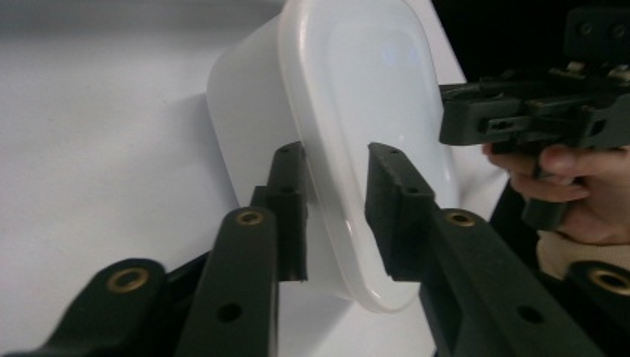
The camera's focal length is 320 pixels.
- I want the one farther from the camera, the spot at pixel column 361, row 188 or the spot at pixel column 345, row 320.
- The spot at pixel column 345, row 320
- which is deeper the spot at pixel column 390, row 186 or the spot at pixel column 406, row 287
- The spot at pixel column 406, row 287
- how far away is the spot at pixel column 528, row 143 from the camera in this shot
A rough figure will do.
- ~22 cm
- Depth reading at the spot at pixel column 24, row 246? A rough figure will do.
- ~10 cm
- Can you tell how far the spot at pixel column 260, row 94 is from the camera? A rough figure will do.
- ~12 cm
